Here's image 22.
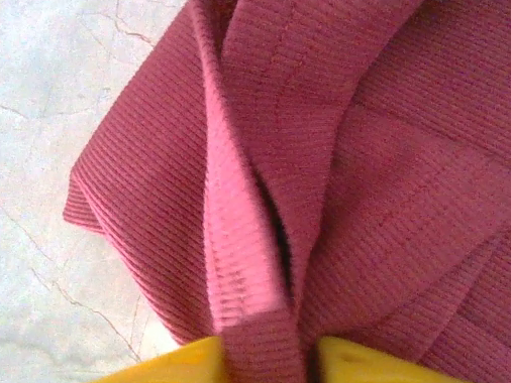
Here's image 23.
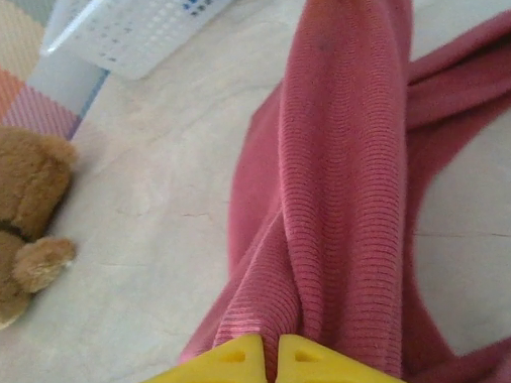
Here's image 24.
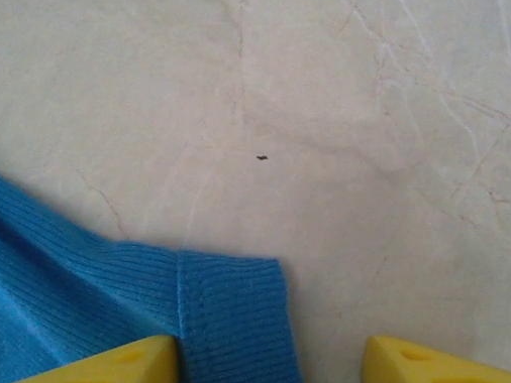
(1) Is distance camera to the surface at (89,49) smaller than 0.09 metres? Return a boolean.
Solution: False
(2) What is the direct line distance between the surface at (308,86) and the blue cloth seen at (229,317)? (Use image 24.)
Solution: About 0.059 metres, straight-line.
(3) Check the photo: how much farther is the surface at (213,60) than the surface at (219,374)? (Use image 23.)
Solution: Approximately 0.343 metres.
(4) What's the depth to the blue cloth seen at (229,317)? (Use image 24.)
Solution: Maybe 0.091 metres.
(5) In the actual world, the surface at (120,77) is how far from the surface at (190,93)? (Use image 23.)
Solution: The distance is about 0.206 metres.
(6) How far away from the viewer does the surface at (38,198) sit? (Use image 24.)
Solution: The camera is 0.113 metres from the surface at (38,198).
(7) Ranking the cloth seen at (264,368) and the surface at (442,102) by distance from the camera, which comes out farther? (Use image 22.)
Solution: The surface at (442,102) is further away.
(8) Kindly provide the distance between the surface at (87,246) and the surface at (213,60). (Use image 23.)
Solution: I get 0.231 metres.
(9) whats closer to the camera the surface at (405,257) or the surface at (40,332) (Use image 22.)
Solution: The closer one is the surface at (405,257).
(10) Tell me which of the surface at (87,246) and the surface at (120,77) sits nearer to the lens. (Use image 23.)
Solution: The surface at (87,246) is nearer the lens.
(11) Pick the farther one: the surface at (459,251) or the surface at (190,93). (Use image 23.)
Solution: The surface at (190,93) sits farther back.
